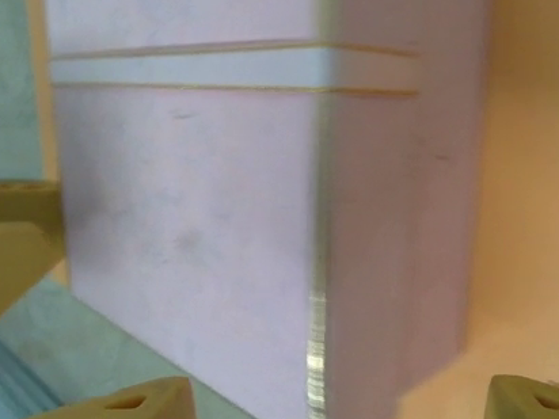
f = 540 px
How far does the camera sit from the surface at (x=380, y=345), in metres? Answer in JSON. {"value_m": 0.135}
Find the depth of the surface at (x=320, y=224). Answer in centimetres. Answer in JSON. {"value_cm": 11.6}
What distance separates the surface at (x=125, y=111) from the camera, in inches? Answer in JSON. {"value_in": 6.9}
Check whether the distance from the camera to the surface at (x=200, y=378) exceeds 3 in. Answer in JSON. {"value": true}
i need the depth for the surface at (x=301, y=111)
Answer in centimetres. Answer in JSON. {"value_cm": 11.4}
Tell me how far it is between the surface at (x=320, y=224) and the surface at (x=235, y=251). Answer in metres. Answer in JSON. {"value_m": 0.032}
